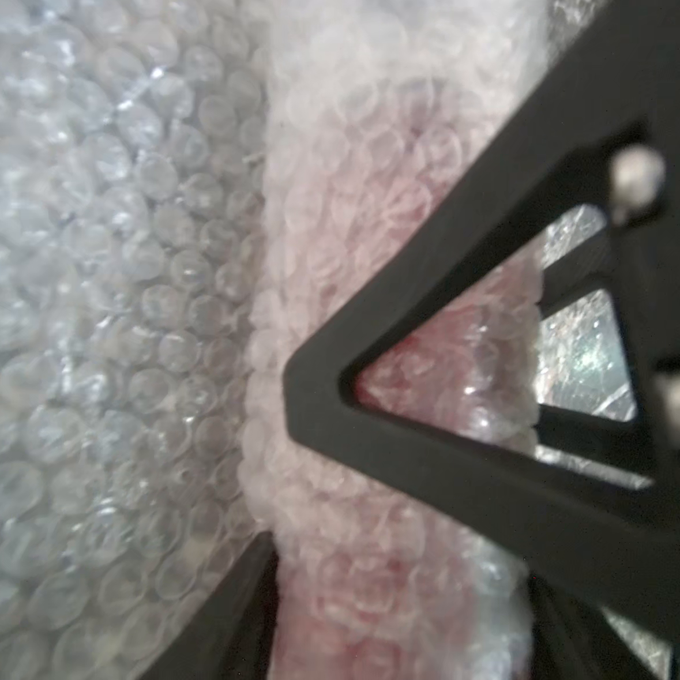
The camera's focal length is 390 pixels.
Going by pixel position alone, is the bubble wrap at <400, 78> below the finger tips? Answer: No.
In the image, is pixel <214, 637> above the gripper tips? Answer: No.
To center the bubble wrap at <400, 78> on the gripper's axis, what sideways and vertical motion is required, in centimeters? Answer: Right: 0.1cm, up: 9.5cm.
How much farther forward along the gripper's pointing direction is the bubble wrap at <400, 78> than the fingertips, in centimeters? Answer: Around 2.0cm.
